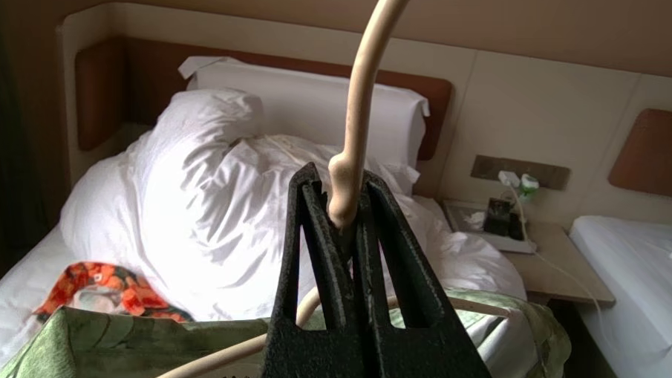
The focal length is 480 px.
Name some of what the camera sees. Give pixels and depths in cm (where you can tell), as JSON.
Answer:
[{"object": "bunched white duvet", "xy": [213, 190], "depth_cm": 95.3}, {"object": "cream hanger", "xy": [364, 71]}, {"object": "nightstand", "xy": [555, 256], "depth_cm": 169.4}]

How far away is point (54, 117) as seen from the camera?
5.753 feet

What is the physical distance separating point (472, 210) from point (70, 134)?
1.375m

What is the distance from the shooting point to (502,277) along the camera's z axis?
47.50 inches

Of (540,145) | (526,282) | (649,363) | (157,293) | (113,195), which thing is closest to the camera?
(157,293)

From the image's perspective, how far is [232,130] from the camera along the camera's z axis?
1070 mm

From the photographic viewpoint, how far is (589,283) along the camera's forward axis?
158.3 cm

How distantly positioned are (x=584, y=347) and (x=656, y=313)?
0.460m

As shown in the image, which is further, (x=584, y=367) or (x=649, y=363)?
(x=584, y=367)

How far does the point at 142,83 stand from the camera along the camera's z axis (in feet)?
5.069

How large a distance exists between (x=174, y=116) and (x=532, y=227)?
4.433 ft

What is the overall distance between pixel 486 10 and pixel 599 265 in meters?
0.915

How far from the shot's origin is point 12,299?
1.031m

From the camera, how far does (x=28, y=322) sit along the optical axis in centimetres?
97.6

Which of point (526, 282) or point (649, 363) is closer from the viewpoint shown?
point (649, 363)

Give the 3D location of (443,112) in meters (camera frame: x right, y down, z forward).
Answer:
(0.348, -0.250, 1.608)

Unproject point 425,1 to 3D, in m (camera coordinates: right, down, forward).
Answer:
(0.278, -0.596, 1.557)

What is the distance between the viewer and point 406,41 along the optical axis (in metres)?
1.580
